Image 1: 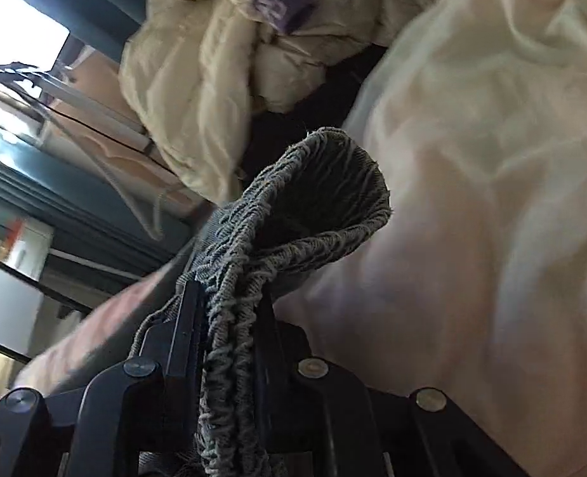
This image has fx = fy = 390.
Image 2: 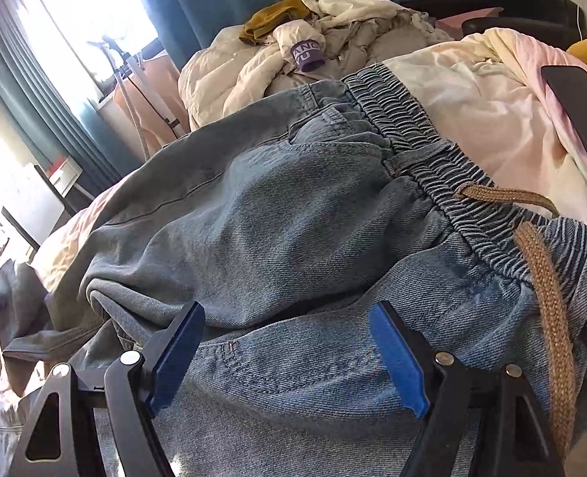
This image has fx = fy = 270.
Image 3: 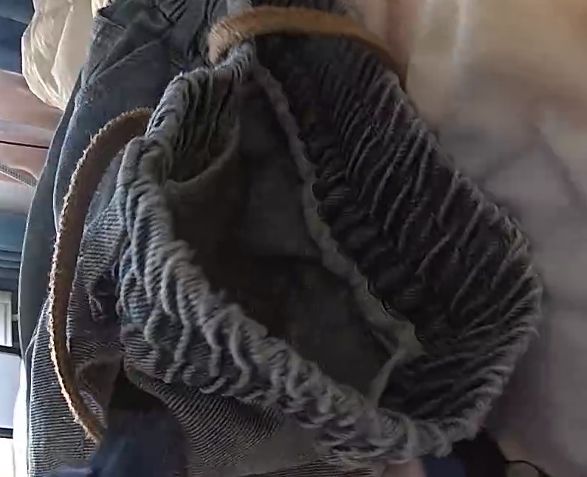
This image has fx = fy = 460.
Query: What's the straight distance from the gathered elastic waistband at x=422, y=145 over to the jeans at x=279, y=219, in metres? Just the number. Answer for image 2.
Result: 0.119
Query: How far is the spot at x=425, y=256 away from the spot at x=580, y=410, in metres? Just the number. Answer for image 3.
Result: 0.052
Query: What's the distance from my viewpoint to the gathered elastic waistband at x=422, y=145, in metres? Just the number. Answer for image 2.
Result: 0.170
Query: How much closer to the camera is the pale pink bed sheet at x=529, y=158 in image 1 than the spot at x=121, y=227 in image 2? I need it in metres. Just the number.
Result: 0.123
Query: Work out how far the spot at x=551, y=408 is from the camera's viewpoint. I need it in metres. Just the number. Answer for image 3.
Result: 0.087
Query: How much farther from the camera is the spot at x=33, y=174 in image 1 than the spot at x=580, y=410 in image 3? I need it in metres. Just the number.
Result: 1.272
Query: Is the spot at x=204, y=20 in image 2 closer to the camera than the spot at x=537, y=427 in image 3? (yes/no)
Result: no
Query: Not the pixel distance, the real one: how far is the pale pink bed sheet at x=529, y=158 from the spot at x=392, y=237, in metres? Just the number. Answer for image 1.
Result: 0.078
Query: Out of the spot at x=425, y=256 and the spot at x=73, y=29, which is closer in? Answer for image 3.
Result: spot at x=425, y=256
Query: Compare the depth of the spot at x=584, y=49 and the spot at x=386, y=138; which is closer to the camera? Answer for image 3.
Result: spot at x=584, y=49
